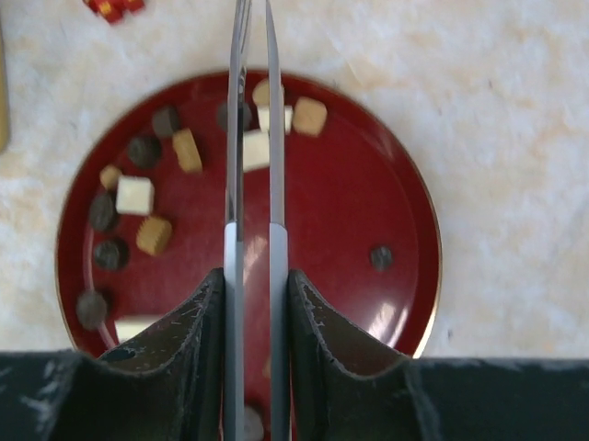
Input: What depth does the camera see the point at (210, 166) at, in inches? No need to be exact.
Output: Around 13 inches.
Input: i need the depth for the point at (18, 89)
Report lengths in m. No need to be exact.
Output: Around 0.34 meters.
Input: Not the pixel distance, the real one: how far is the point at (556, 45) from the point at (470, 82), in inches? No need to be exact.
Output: Around 3 inches.
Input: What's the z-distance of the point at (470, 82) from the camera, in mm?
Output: Around 334 millimeters.
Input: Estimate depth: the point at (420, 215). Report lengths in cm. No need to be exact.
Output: Around 32 centimeters.
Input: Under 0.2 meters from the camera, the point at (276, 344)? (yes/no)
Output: Yes.
